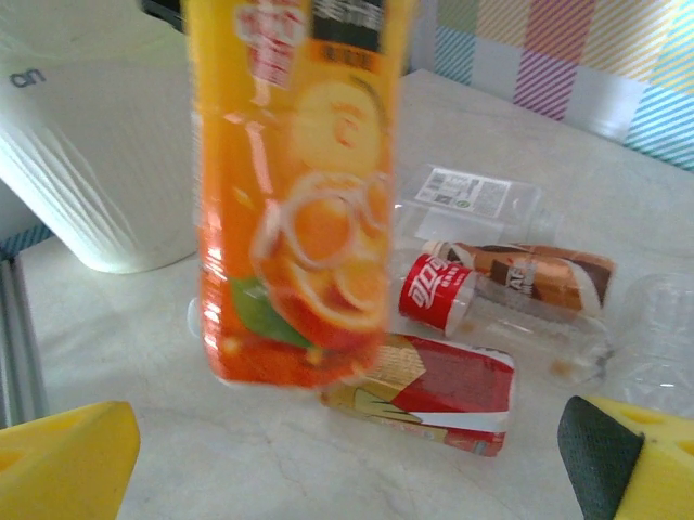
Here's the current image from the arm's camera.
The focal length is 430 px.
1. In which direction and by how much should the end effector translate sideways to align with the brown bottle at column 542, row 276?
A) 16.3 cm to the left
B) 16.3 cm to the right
B
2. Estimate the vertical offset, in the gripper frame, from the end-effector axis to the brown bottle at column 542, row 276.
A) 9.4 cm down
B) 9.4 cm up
A
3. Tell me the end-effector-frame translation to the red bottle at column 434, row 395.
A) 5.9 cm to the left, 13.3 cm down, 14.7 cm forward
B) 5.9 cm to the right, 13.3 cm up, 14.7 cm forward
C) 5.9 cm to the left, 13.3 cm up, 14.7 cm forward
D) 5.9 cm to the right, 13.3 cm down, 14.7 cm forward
D
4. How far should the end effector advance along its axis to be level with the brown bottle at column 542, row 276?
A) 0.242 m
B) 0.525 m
A
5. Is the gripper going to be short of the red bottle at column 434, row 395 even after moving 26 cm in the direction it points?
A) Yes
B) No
B
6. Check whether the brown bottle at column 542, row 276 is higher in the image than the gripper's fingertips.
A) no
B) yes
B
